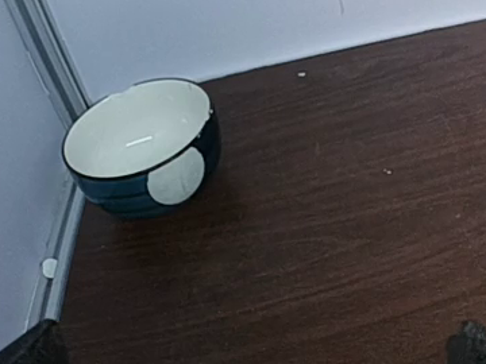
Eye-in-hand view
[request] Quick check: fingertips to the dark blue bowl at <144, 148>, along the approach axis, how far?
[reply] 24.1cm.
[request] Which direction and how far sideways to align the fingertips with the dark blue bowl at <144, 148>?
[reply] Left by 8.8cm.
